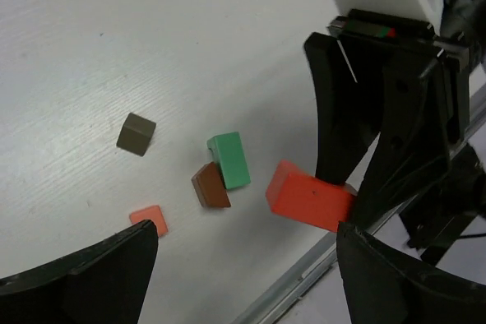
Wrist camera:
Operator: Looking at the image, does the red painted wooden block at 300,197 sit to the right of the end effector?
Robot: yes
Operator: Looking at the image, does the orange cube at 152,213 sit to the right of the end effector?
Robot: no
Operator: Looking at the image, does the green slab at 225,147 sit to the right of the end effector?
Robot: no
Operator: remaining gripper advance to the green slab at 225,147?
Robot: 17.7 centimeters
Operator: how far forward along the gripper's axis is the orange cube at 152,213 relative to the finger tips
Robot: 10.3 centimeters
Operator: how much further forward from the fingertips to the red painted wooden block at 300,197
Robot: 4.7 centimeters
